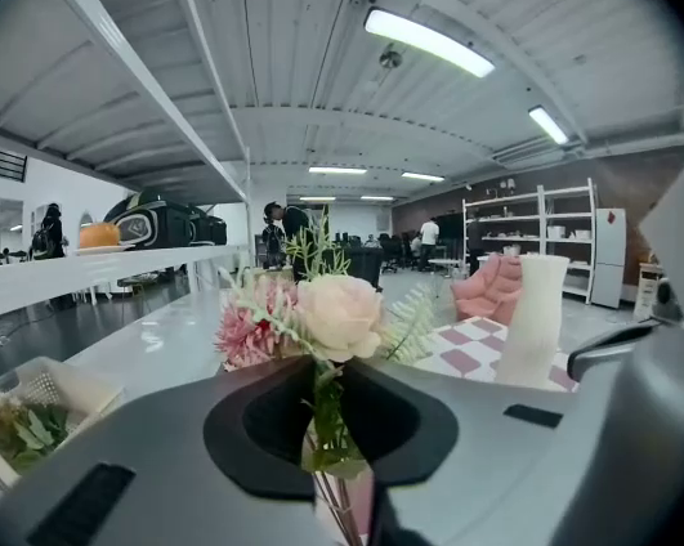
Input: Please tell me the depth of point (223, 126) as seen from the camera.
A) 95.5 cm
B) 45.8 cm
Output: A
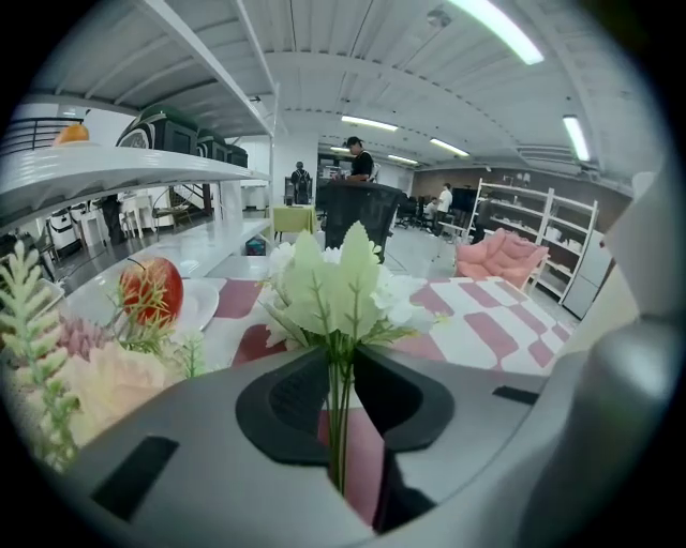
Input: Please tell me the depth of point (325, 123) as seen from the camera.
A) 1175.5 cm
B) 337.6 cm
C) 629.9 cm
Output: B
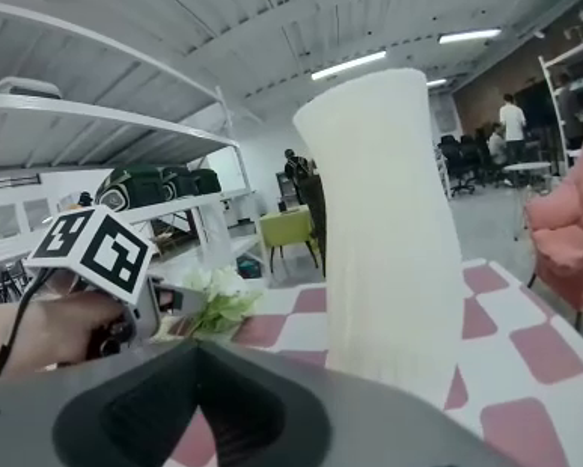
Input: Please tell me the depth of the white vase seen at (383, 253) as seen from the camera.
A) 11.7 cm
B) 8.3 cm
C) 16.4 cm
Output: A
